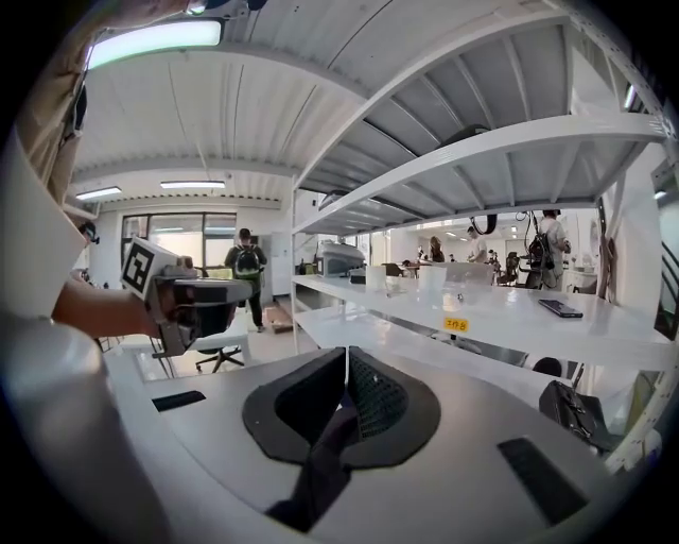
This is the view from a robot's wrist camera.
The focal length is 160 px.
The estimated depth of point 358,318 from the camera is 1.40 m.
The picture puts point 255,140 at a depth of 1.74 m.
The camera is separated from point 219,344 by 0.71 m.
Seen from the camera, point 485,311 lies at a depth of 0.32 m.
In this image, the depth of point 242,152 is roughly 1.93 m.
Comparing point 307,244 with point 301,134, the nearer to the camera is point 301,134.
